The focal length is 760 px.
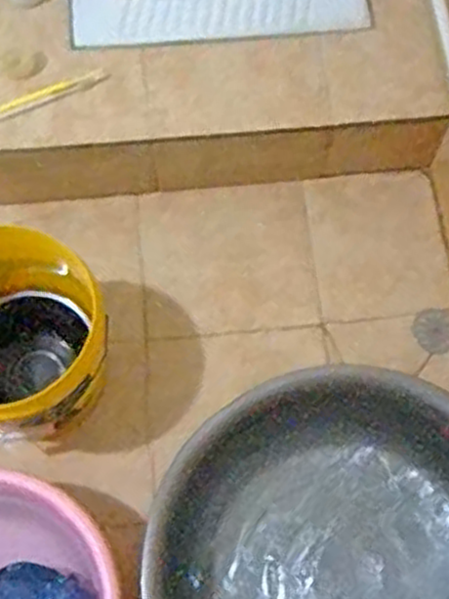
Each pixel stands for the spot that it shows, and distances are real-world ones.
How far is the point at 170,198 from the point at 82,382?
0.44m

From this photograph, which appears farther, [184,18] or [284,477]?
[184,18]

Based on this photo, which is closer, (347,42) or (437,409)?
(437,409)

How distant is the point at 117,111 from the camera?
123.8 centimetres

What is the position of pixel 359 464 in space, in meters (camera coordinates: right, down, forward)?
(0.212, 0.258, 1.175)

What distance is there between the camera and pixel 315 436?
3.889 feet

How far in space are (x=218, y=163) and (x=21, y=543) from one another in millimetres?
694

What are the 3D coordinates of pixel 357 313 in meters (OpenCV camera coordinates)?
(0.237, 0.024, 1.338)

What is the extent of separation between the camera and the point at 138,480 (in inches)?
46.87

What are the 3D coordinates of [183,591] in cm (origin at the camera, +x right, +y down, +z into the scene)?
(-5.6, 40.7, 105.4)

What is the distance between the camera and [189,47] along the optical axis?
1.32 meters

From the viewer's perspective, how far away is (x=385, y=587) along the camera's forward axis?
1.08 m

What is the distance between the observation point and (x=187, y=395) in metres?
1.26

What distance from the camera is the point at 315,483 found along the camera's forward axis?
3.831ft

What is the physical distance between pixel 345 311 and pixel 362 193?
23.4 cm

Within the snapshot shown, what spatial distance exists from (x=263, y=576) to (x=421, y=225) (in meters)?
0.69

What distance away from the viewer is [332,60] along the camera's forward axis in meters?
1.33

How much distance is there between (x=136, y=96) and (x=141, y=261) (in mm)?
279

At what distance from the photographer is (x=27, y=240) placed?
1.13m

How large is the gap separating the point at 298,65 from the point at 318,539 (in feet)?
2.58

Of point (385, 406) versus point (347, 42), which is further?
point (347, 42)
